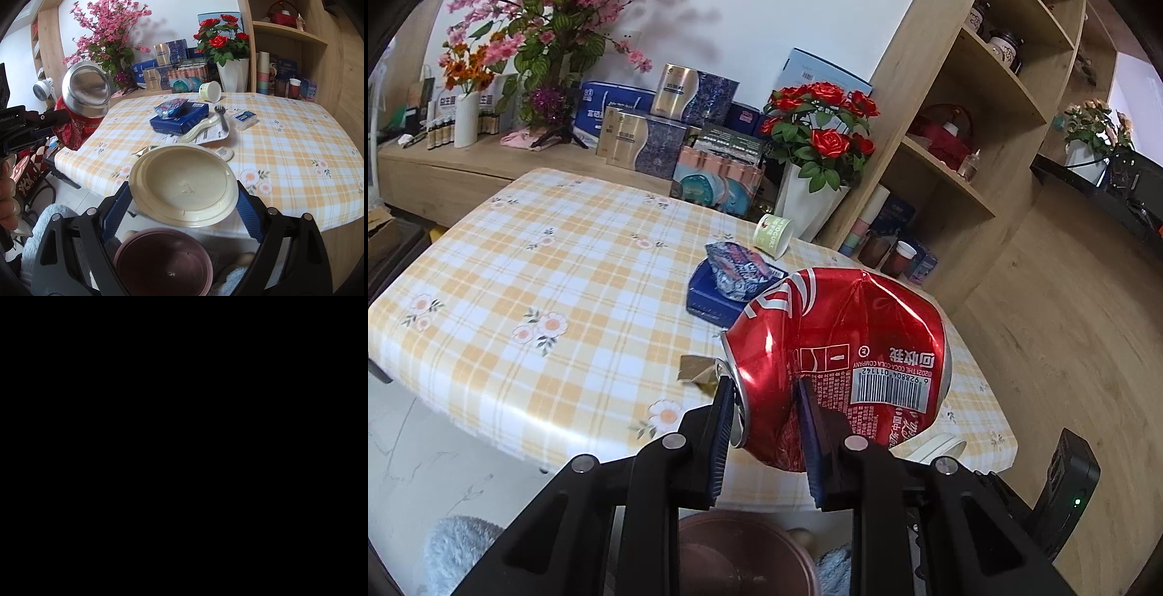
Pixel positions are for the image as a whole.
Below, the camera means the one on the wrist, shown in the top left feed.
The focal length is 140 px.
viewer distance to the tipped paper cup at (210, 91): 493 mm
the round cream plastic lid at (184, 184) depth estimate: 120 mm
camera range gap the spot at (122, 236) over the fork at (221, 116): 281 mm
